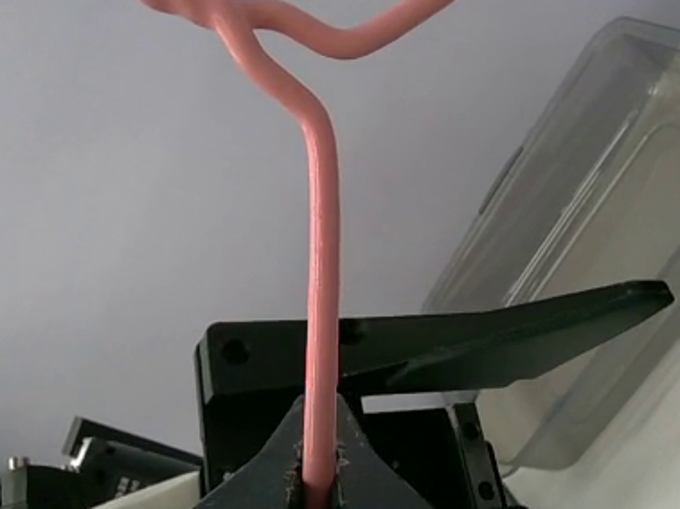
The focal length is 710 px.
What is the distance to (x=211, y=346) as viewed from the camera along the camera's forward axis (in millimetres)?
194

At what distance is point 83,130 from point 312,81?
0.247 m

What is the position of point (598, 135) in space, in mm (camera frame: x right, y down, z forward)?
(287, -131, 794)

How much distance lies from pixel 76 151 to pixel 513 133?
49.5 cm

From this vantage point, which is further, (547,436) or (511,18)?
(511,18)

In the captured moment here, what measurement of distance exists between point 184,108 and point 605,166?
46.8cm

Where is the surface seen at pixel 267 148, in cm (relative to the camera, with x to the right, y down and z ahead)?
(-8.0, -11.6, 78.9)

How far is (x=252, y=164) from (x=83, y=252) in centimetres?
21.1

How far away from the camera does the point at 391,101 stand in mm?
805

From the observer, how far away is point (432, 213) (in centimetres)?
85.6

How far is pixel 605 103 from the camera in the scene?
30.73 inches

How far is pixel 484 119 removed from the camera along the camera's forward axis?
2.745ft

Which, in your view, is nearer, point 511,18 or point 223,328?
point 223,328

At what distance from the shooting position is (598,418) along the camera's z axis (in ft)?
2.125

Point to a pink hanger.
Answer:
(322, 229)

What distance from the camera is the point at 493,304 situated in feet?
2.857

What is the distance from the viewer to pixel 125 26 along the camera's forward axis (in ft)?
2.370
